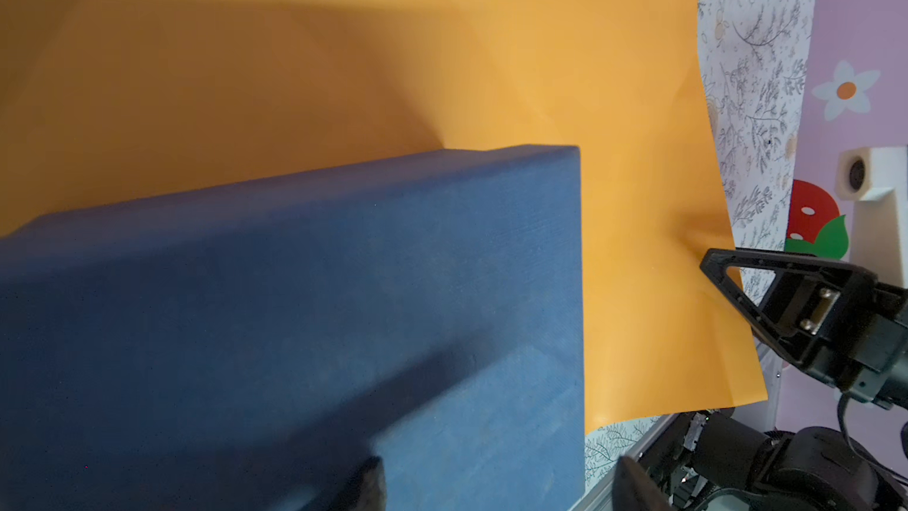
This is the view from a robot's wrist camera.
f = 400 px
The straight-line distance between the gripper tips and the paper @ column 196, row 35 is 14.3 centimetres.
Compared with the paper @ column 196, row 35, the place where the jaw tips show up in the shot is lower.
